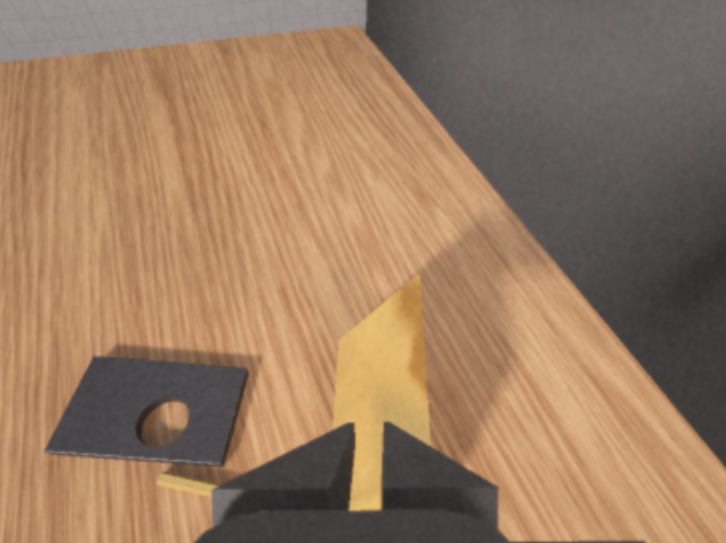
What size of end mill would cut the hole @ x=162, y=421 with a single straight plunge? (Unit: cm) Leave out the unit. 2.8
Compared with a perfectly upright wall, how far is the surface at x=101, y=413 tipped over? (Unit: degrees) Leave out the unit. 90
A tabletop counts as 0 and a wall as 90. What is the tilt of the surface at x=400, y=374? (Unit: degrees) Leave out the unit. 62
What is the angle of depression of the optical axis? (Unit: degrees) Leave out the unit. 54
